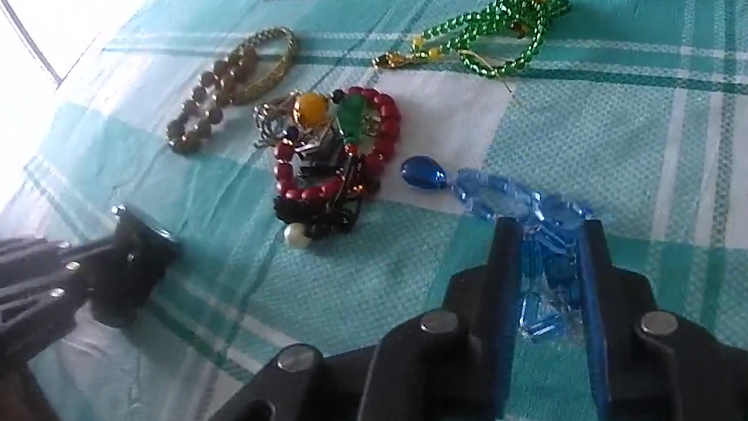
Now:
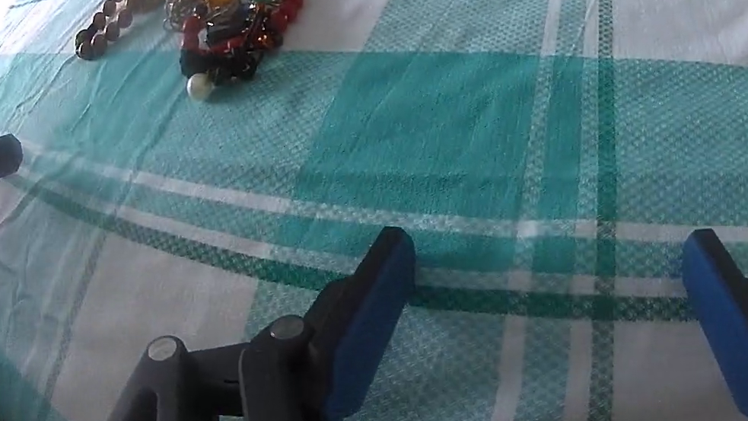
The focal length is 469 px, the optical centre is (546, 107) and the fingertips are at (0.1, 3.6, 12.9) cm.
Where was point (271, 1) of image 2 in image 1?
[365, 134]
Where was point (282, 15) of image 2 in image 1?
[377, 155]
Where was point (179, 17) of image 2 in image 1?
[271, 132]
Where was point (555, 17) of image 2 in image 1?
[670, 184]
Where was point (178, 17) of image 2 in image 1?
[269, 131]
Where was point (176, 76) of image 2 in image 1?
[272, 211]
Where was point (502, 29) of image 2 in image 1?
[612, 200]
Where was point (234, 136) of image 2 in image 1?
[336, 300]
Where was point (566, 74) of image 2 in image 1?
[674, 271]
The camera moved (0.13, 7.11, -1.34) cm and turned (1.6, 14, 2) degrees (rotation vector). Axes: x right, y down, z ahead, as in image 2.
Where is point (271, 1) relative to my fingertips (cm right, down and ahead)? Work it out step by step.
In image 1: (365, 134)
Lens distortion: too large to triangulate
Estimated depth ≈ 18.5 cm
Right of the camera ≈ -12.7 cm
Down from the camera ≈ -4.8 cm
Offset = (right, down, depth) − fingertips = (-12.7, -4.8, 18.5) − (0.1, 3.6, 12.9) = (-12.8, -8.4, 5.6) cm
Between the fingers? no
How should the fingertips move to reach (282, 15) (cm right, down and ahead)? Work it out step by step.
In image 1: (377, 155)
Lens distortion: too large to triangulate
Estimated depth ≈ 18.3 cm
Right of the camera ≈ -11.8 cm
Down from the camera ≈ -4.1 cm
Offset = (right, down, depth) − fingertips = (-11.8, -4.1, 18.3) − (0.1, 3.6, 12.9) = (-11.9, -7.7, 5.4) cm
Between the fingers? no
